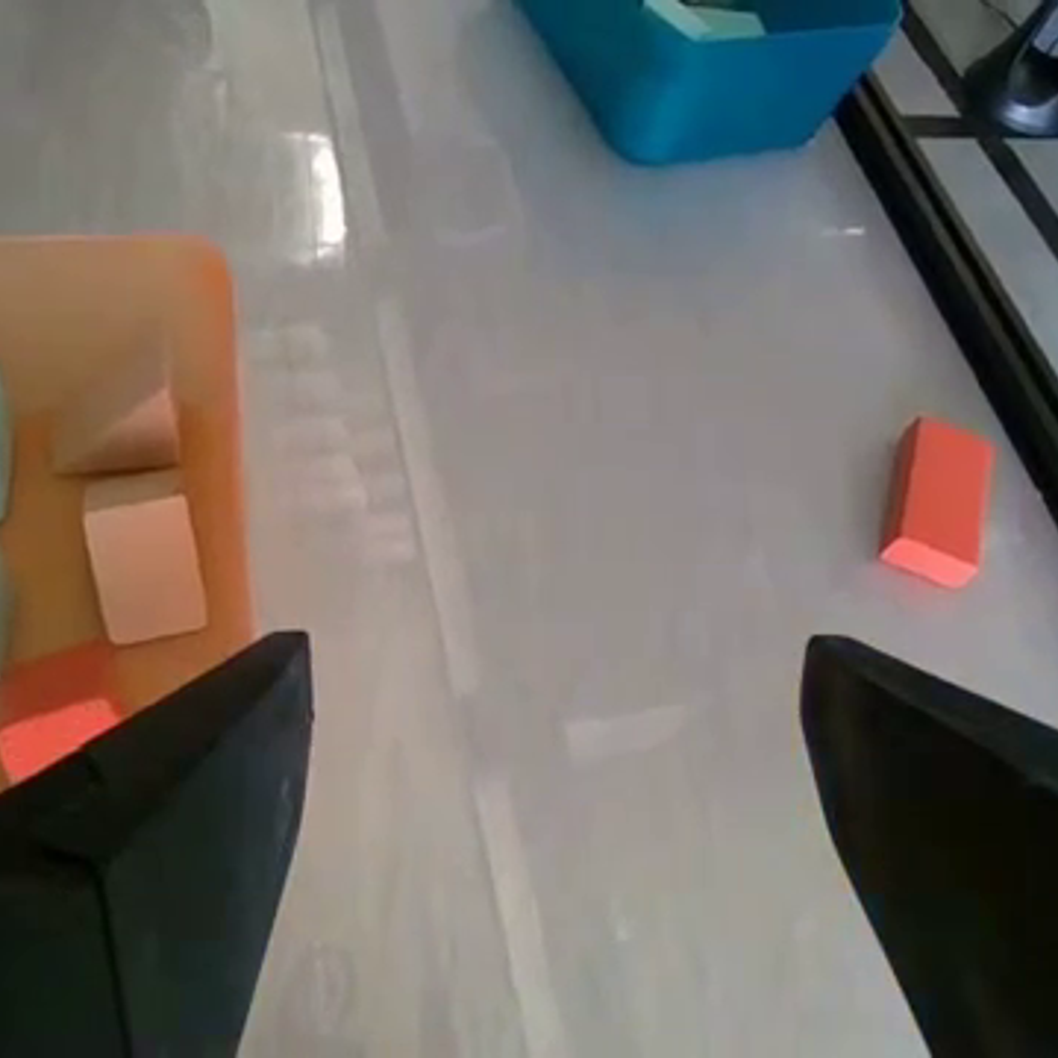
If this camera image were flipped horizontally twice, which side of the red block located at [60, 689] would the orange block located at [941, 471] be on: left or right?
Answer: right
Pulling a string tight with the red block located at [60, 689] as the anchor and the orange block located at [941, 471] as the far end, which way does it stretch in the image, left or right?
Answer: right
